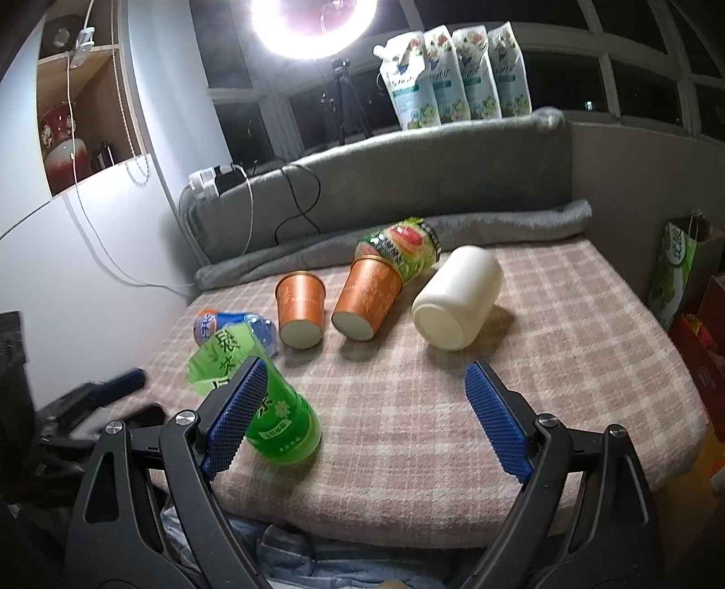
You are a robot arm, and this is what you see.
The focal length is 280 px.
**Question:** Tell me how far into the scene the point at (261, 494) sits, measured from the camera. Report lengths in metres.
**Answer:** approximately 0.17 m

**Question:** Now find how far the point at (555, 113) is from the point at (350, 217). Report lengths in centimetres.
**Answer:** approximately 42 cm

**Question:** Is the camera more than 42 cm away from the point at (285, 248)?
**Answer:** yep

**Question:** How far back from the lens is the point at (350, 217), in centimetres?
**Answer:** approximately 49 cm

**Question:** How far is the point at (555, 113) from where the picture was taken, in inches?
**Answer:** approximately 12 in

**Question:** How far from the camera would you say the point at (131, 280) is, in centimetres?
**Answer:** approximately 45 cm

